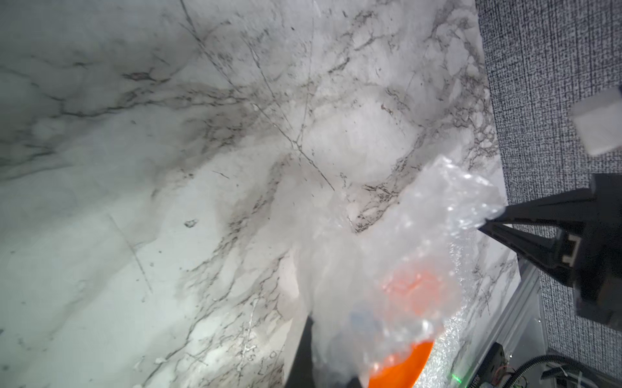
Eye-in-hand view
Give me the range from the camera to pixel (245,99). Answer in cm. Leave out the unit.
16.2
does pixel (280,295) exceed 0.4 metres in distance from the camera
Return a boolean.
False
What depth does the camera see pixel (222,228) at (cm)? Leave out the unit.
16.1
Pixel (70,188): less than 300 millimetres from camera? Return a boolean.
True
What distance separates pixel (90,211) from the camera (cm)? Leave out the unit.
12.5
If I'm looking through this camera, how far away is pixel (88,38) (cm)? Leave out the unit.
11.9
